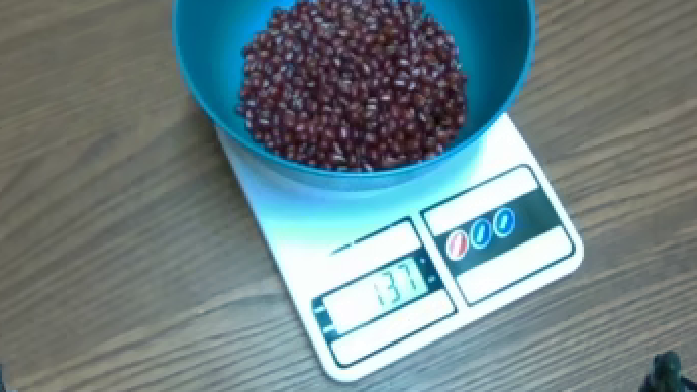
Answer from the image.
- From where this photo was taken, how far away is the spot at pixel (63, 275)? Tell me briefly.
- Roughly 356mm.
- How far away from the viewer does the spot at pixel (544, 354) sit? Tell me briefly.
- Around 349mm.
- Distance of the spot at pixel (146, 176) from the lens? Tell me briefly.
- 377mm, roughly.
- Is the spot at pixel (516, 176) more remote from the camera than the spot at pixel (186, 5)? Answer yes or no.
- Yes
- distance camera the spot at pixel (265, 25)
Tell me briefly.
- Maybe 362mm.
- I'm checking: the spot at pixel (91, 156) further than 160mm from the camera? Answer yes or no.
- Yes
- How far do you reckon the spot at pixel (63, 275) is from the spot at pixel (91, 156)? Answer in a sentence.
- It's about 71mm.
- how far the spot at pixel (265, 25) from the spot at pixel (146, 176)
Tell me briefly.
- approx 111mm
